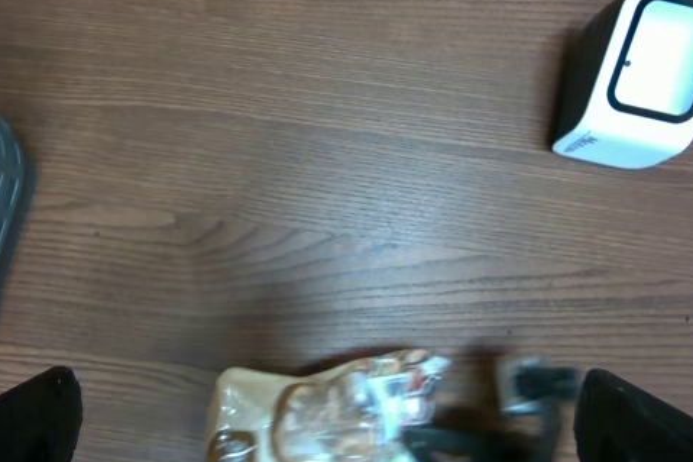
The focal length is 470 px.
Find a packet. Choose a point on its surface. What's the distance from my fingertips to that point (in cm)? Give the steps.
Where the fingertips would meet: pixel (318, 396), depth ≈ 9.5 cm
Packet: pixel (301, 430), depth ≈ 36.3 cm
Forward = object depth − fingertip depth = 36.3 − 9.5 = 26.8 cm
Right of the fingertips ≈ -1.6 cm
Down from the fingertips ≈ 12.2 cm
Distance = √(forward² + right² + down²) = √(26.8² + (-1.6)² + 12.2²) = 29.5 cm
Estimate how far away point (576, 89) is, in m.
0.38
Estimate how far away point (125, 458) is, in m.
0.38
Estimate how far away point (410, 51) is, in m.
0.41
